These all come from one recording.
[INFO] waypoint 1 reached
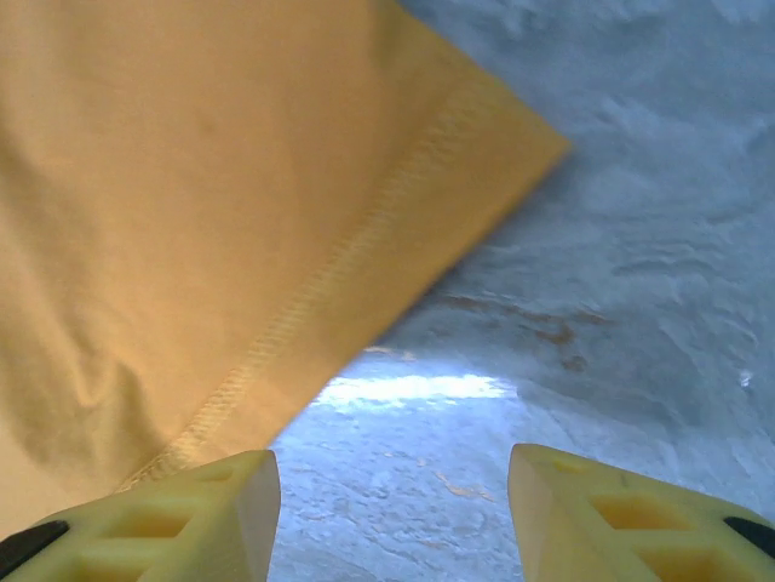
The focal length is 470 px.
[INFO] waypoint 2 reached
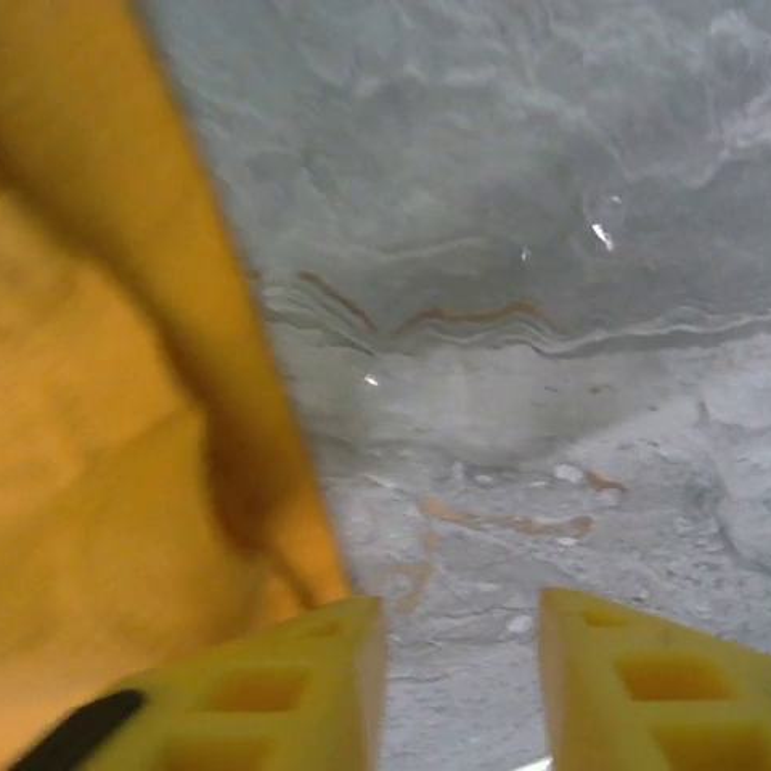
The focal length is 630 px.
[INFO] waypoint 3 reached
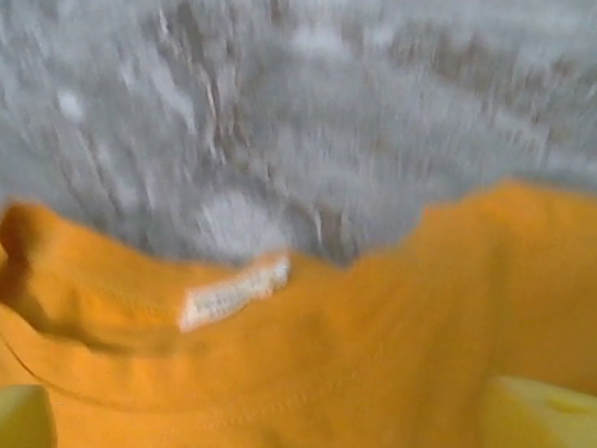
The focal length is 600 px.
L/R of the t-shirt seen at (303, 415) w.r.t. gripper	right
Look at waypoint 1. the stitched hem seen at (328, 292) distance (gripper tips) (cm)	4.5
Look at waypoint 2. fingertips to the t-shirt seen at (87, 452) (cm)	6.1
